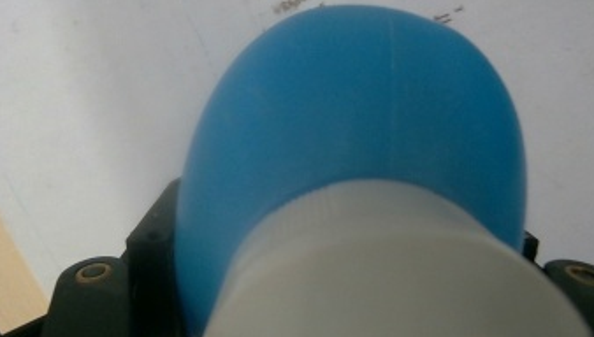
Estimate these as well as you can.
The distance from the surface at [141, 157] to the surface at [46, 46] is 9.3 centimetres.
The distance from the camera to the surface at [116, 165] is 26.2 centimetres.
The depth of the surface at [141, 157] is 25.8 centimetres.
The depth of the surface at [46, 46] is 23.9 centimetres.
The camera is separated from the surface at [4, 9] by 23.3 centimetres.
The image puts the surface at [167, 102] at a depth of 24.6 centimetres.
